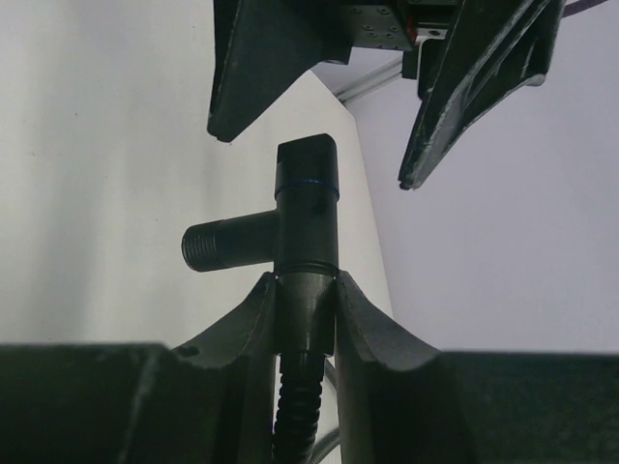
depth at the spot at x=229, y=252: 150 mm
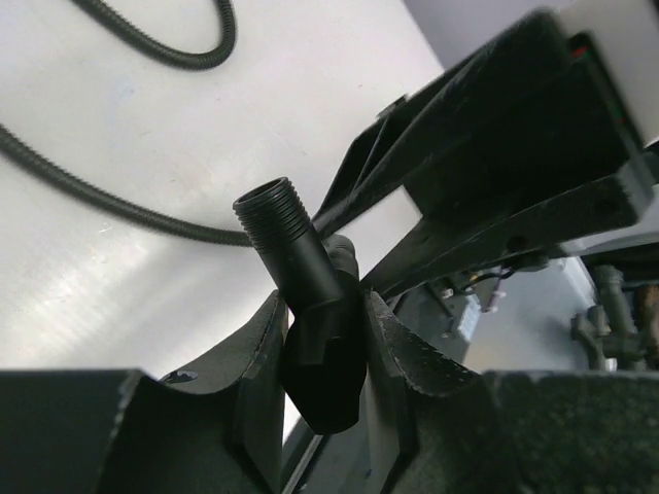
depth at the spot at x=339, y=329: 126 mm
